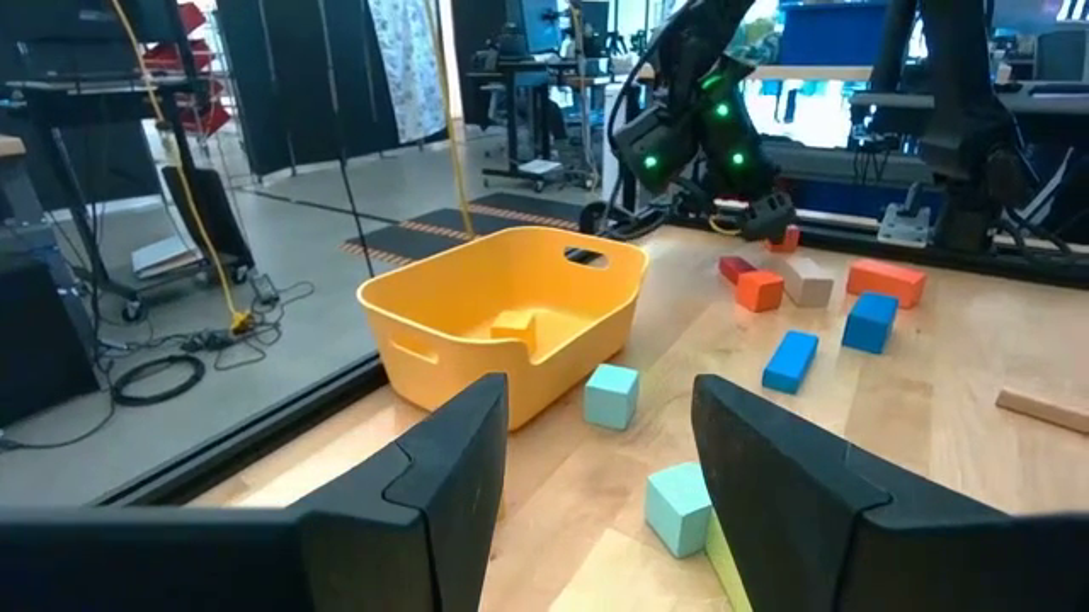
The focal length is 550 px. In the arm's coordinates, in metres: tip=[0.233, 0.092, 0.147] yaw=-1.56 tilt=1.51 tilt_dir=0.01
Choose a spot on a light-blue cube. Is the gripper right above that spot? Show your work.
Light-blue cube: at (610, 398)
Where the gripper would land: below the image
Offset right in the image ≈ 0.026 m
Offset up in the image ≈ 0.216 m
Image right, in the arm's axes = (cos(yaw), sin(yaw)) = (cos(-1.56), sin(-1.56)) = (0.011, -1.000)
Image up, in the arm's axes = (-sin(yaw), cos(yaw)) = (1.000, 0.011)
Move = offset right × image right + offset up × image up = 0.026 × (0.011, -1.000) + 0.216 × (1.000, 0.011) = (0.216, -0.024) m
New position = tip + move = (0.233, 0.092) + (0.216, -0.024) = (0.449, 0.068) m
Length of the move = √(0.216² + (-0.024)²) = 0.217 m
Lined up (within 0.02 m)? 0.217 ≥ 0.02, so no
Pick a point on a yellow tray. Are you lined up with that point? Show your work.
Yellow tray: at (494, 306)
Where the gripper would land: below the image
Offset right in the image ≈ -0.064 m
Offset up in the image ≈ 0.370 m
Image right, in the arm's axes = (cos(yaw), sin(yaw)) = (cos(-1.56), sin(-1.56)) = (0.011, -1.000)
Image up, in the arm's axes = (-sin(yaw), cos(yaw)) = (1.000, 0.011)
Move = offset right × image right + offset up × image up = -0.064 × (0.011, -1.000) + 0.370 × (1.000, 0.011) = (0.369, 0.068) m
New position = tip + move = (0.233, 0.092) + (0.369, 0.068) = (0.602, 0.160) m
Length of the move = √(0.369² + 0.068²) = 0.375 m
Lined up (within 0.02 m)? 0.375 ≥ 0.02, so no
